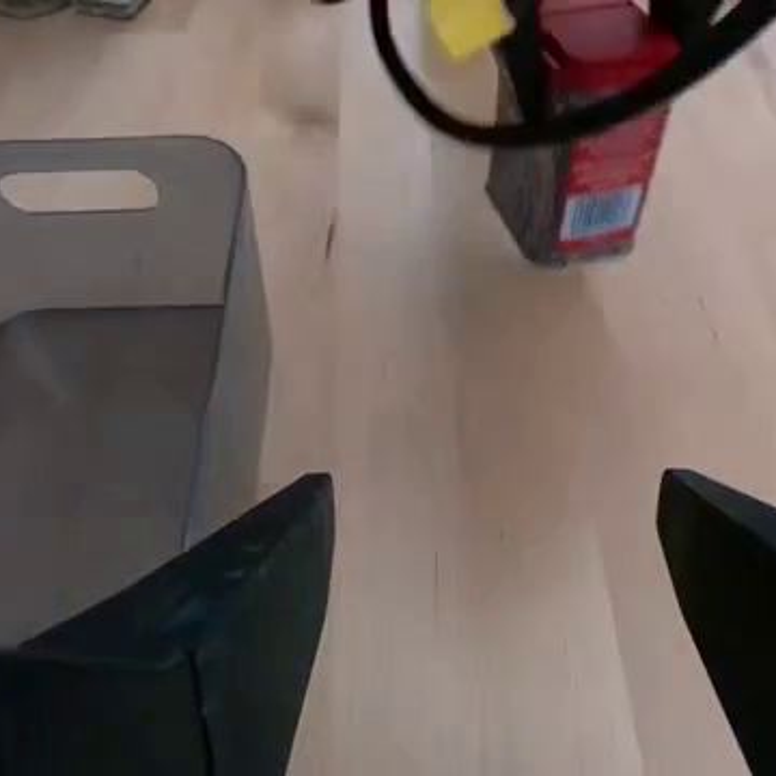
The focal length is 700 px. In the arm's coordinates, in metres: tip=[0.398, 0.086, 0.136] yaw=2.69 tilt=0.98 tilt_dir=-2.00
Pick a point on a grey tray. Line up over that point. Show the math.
Grey tray: pixel (63, 410)
Spot straight below the gripper: (474, 694)
Gap right in the image ~ -0.161 m
Gap up in the image ~ 0.103 m
Image right, in the arm's axes = (cos(yaw), sin(yaw)) = (cos(2.69), sin(2.69)) = (-0.900, 0.436)
Image up, in the arm's axes = (-sin(yaw), cos(yaw)) = (-0.436, -0.900)
Move = gap right * image right + gap up * image up = -0.161 * (-0.900, 0.436) + 0.103 * (-0.436, -0.900) = (0.100, -0.163) m
Target = tip + move = (0.398, 0.086) + (0.100, -0.163) = (0.498, -0.077) m
Length of the move = sqrt(0.100**2 + (-0.163)**2) = 0.191 m
Lined up to begin with (within 0.02 m)? 0.191 >= 0.02, so no
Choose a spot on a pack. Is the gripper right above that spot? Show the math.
Pack: pixel (585, 162)
Spot straight below the gripper: (474, 694)
Gap right in the image ~ 0.038 m
Gap up in the image ~ 0.145 m
Image right, in the arm's axes = (cos(yaw), sin(yaw)) = (cos(2.69), sin(2.69)) = (-0.900, 0.436)
Image up, in the arm's axes = (-sin(yaw), cos(yaw)) = (-0.436, -0.900)
Move = gap right * image right + gap up * image up = 0.038 * (-0.900, 0.436) + 0.145 * (-0.436, -0.900) = (-0.097, -0.114) m
Target = tip + move = (0.398, 0.086) + (-0.097, -0.114) = (0.301, -0.028) m
Length of the move = sqrt((-0.097)**2 + (-0.114)**2) = 0.150 m
Lined up (within 0.02 m)? 0.150 >= 0.02, so no
